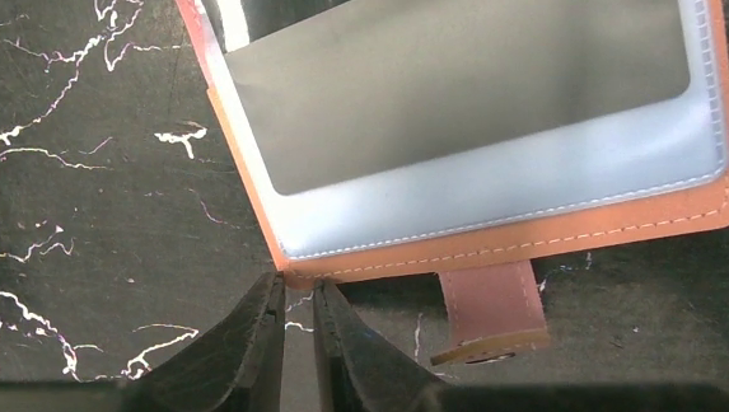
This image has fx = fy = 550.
The photo places the surface at column 305, row 14 at a depth of 11.6 cm.
The camera's distance to the surface at column 248, row 357 comes out to 8.6 cm.
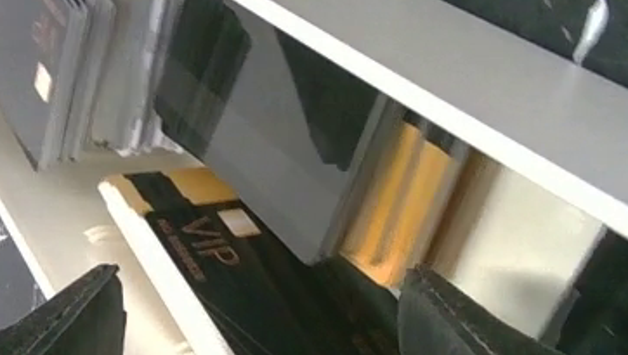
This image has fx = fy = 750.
The photo places the surface at column 137, row 246 at a depth of 20.5 cm.
The camera's distance to the surface at column 98, row 203 comes out to 22.6 cm.
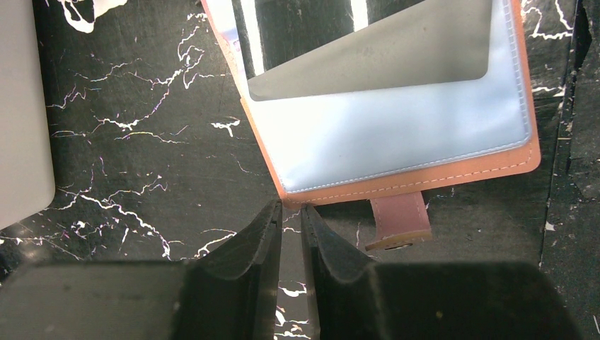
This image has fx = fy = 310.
The photo places the surface at column 108, row 224 at a depth of 21.7 cm.
The camera's distance to the surface at column 163, row 76 comes out to 15.2 cm.
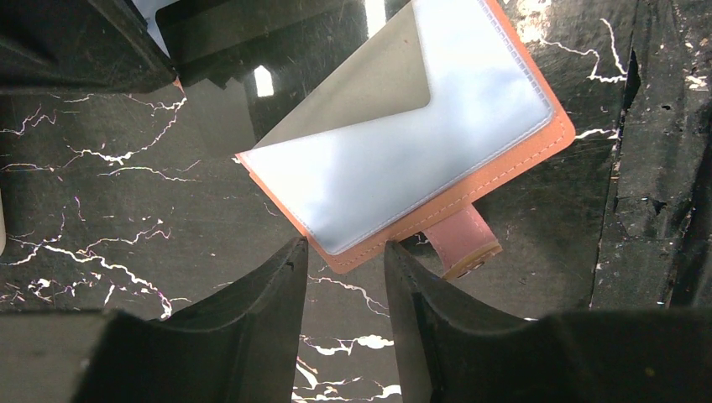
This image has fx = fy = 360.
The photo places the surface at column 597, row 40 at a depth of 10.8 cm.
The camera's distance to the surface at column 38, row 154 comes out to 17.2 cm.
